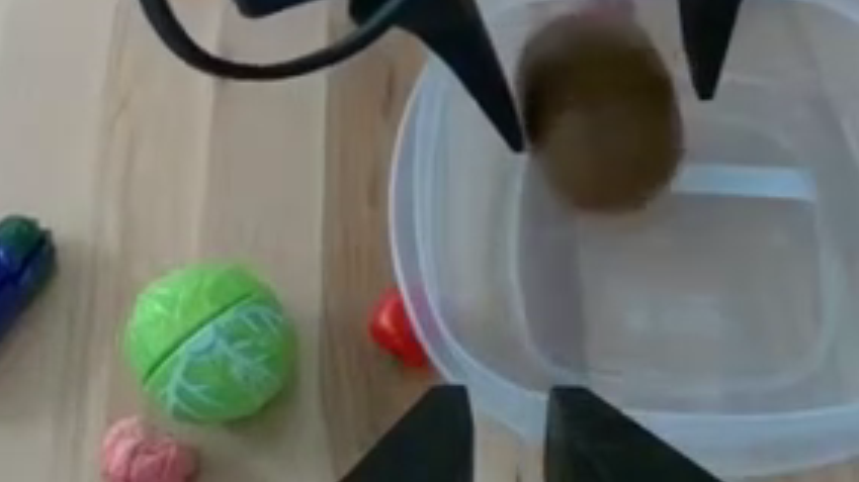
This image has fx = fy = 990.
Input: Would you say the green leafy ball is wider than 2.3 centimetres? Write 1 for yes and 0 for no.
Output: 1
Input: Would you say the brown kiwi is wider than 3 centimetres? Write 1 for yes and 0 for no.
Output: 1
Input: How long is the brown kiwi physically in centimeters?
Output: 6.5
